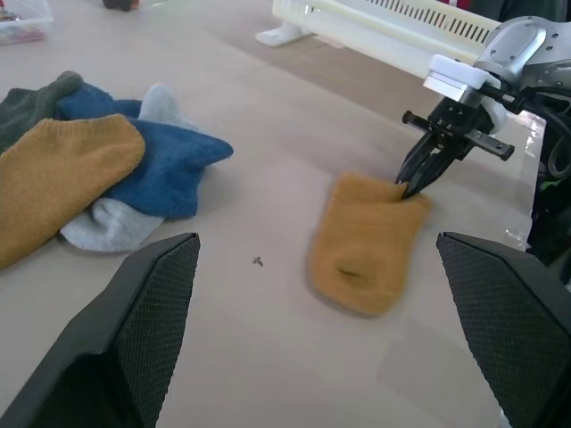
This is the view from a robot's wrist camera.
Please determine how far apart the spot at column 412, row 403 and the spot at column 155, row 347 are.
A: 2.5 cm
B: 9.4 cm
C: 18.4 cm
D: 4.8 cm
C
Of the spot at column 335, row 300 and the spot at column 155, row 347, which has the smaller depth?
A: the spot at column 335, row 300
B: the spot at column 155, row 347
B
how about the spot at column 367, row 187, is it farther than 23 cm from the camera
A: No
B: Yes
B
